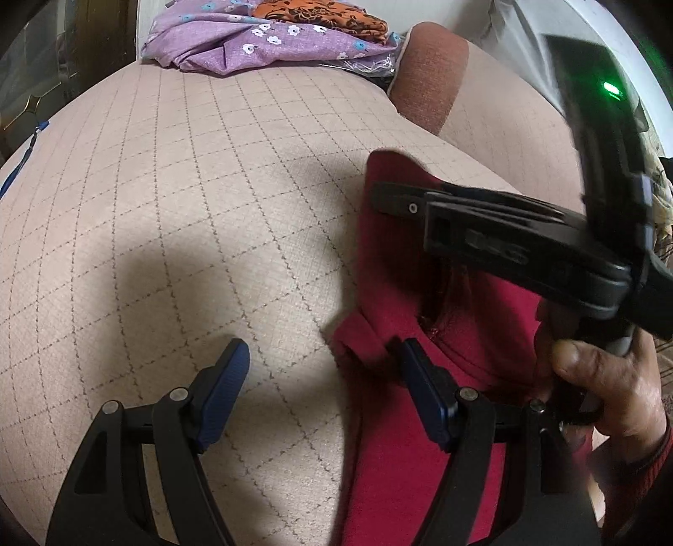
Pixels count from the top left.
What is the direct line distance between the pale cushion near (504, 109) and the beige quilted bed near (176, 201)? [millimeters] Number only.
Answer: 504
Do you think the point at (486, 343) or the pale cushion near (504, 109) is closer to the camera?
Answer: point at (486, 343)
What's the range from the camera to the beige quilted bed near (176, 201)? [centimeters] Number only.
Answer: 14.7
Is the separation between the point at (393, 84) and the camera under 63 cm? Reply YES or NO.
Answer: YES
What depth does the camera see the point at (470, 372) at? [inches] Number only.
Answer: 4.9
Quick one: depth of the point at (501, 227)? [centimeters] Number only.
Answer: 6.8
